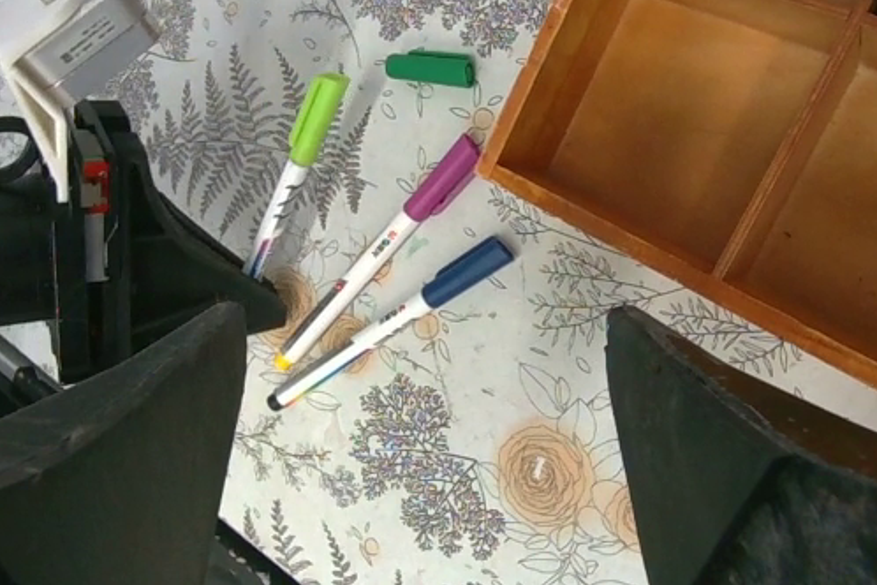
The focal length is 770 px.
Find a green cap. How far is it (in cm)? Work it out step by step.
Pixel: (326, 88)
Opposite edges: (298, 162), (333, 74)
Size in pixels = sqrt((333 - 298)^2 + (162 - 74)^2) = 95 px
Real size: about 4.0 cm
Depth = focal length * real size / size in pixels = 770 * 4.0 / 95 = 32.4 cm
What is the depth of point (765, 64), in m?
0.27
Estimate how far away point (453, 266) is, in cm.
31.6
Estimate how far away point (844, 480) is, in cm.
6.5
